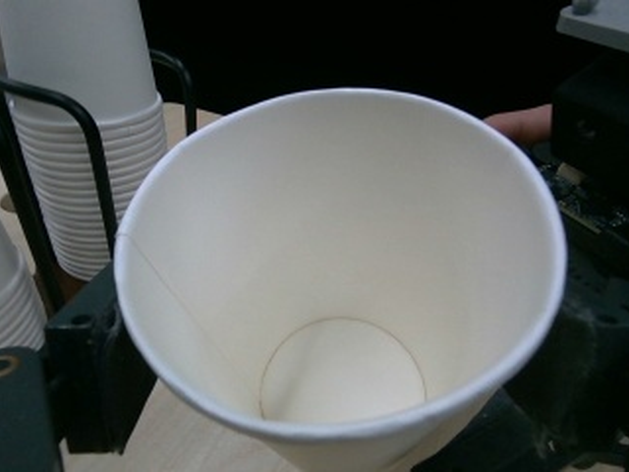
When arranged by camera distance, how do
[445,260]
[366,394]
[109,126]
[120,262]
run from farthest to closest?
[109,126]
[366,394]
[445,260]
[120,262]

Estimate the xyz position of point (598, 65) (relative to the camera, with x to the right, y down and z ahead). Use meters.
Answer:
(0.083, -0.050, 0.130)

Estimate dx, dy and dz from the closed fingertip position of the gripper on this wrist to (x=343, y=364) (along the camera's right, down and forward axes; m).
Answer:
(0.006, 0.031, 0.015)

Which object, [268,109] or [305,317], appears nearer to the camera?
[268,109]

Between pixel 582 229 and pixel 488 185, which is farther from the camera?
pixel 582 229

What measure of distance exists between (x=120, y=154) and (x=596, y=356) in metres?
0.205

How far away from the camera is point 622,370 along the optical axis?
0.076 m

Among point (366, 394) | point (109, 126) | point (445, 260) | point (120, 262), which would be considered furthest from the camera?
point (109, 126)

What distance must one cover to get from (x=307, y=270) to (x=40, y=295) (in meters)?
0.162

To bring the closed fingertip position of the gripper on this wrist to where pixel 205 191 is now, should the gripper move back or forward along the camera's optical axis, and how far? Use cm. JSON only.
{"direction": "back", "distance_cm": 2.9}

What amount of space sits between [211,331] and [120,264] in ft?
0.107

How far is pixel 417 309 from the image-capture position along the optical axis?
0.109 meters

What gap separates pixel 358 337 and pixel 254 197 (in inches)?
2.51

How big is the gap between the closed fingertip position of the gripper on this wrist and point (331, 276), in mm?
10

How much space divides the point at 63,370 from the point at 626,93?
0.153 metres

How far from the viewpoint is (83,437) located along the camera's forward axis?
72 mm

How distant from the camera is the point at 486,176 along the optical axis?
0.076m

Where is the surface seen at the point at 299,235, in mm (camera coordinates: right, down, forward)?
(-4, 0, 107)

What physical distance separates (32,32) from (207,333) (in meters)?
0.164

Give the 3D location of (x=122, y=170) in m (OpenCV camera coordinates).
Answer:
(-0.098, -0.034, 0.212)

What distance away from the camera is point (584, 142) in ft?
0.443

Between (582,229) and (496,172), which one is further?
(582,229)

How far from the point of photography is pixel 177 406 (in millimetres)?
201

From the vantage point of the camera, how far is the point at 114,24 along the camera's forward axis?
0.610ft

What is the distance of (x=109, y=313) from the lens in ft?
0.235

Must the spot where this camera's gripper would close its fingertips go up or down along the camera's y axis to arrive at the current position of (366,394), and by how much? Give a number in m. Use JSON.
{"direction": "down", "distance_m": 0.036}

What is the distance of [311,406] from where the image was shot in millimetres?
121
